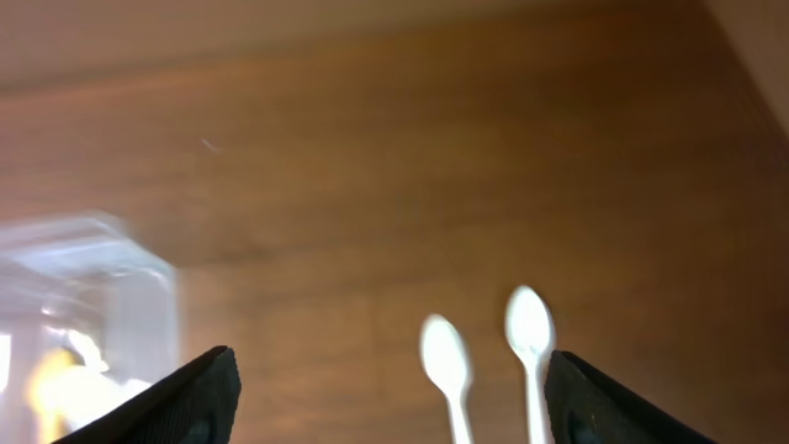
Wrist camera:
Align with the pale spoon located at column 441, row 350: left or right?
Answer:
right
How far forward is the pale spoon located at column 441, row 350, measured from the fingertips along where the gripper points?
Answer:
19.7 cm
